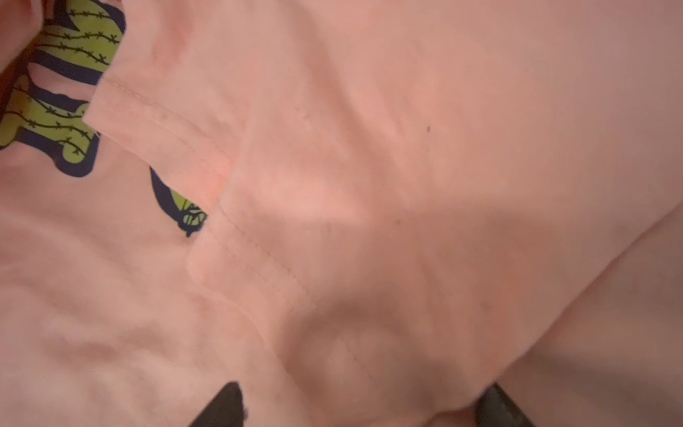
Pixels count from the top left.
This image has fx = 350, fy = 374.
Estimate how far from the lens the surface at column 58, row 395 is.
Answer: 5.6 in
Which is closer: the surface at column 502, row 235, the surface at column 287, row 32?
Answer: the surface at column 502, row 235
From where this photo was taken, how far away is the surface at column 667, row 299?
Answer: 3.5 in
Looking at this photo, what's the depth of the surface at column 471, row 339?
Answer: 3.9 in
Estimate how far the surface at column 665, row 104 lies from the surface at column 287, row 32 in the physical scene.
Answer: 4.9 in
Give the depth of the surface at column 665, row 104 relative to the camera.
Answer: 3.8 in
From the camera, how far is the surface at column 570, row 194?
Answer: 3.8 in
